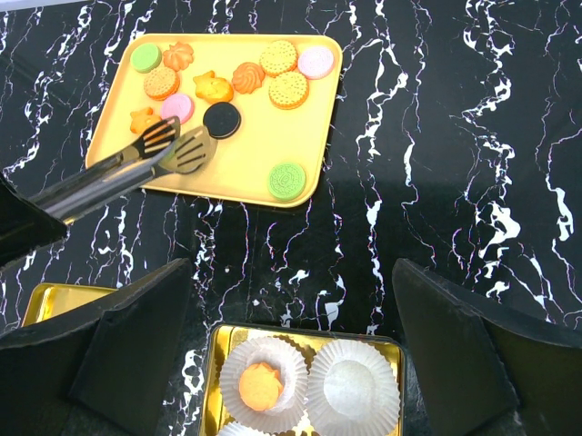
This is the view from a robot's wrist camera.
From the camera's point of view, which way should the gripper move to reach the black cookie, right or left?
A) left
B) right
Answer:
A
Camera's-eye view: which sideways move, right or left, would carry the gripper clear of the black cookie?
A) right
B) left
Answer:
A
